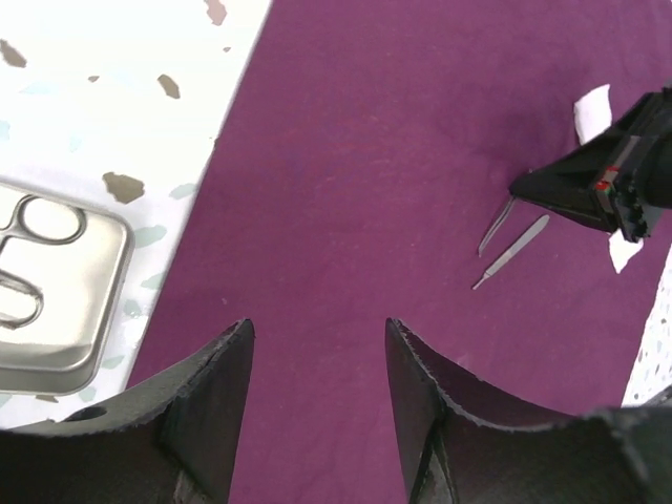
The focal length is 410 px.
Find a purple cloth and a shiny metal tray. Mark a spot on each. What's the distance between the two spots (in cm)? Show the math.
Purple cloth: pixel (385, 121), depth ≈ 28.6 cm
Shiny metal tray: pixel (66, 249), depth ≈ 20.0 cm
Gap across the image ≈ 19.0 cm
Depth gap = 28.6 - 20.0 = 8.6 cm
Distance = √(gap across the image² + depth gap²) = √(19.0² + 8.6²) = 20.9 cm
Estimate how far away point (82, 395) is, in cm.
21.3
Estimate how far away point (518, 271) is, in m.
0.391
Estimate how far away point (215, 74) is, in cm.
22.5
